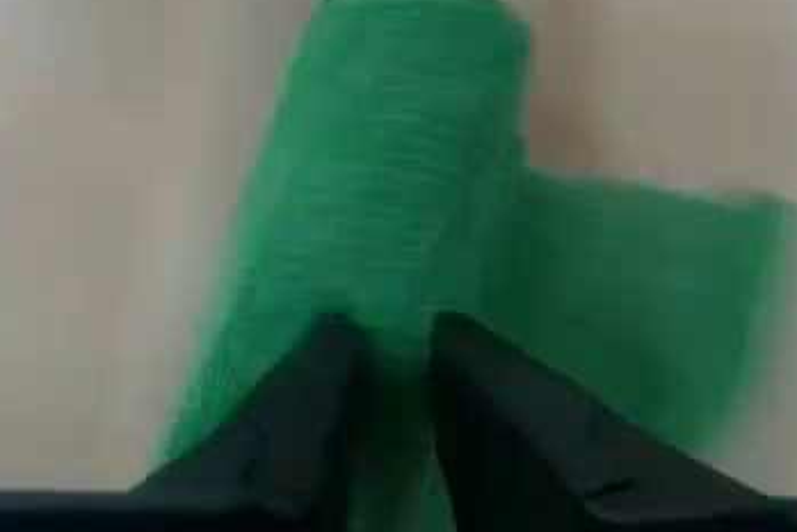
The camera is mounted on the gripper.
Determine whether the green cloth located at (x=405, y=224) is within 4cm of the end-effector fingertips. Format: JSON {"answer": true}
